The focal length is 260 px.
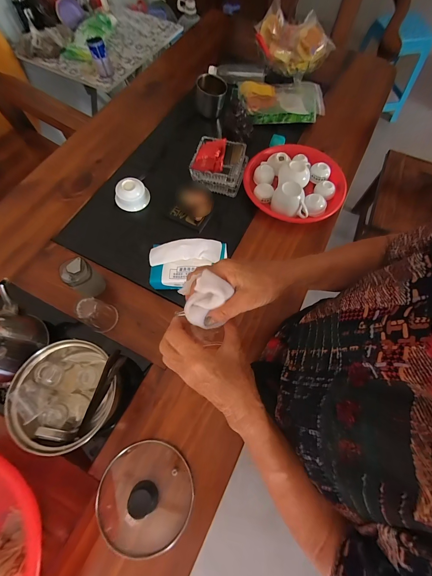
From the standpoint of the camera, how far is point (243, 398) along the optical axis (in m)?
0.27

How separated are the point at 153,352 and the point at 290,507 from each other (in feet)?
1.12

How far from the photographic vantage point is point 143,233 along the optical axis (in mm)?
625

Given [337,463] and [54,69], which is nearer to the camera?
[337,463]

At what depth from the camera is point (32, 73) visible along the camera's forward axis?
1.44m

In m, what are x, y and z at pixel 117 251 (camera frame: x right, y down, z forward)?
(-0.230, -0.089, 0.626)

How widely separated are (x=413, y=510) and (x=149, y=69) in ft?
3.51

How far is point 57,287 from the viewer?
58.5 cm

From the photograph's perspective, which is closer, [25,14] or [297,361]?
[297,361]

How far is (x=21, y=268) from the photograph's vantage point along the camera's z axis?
0.60 meters

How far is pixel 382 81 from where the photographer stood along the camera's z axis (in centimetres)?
90.3

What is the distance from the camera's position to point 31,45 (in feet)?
3.68

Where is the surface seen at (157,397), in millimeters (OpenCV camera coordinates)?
(-108, 202, 502)

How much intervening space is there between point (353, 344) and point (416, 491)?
11.4 cm

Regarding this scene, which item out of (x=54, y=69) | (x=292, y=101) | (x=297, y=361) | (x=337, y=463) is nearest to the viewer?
(x=337, y=463)

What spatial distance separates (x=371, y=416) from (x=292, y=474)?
0.11 m

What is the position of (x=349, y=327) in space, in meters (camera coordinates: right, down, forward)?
(0.139, 0.040, 0.266)

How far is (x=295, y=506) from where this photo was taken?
10.47 inches

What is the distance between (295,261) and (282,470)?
0.728ft

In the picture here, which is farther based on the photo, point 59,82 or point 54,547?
point 59,82

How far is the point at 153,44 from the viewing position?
120.4 centimetres

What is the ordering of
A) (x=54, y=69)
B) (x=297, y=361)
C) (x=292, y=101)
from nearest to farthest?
(x=297, y=361) → (x=292, y=101) → (x=54, y=69)
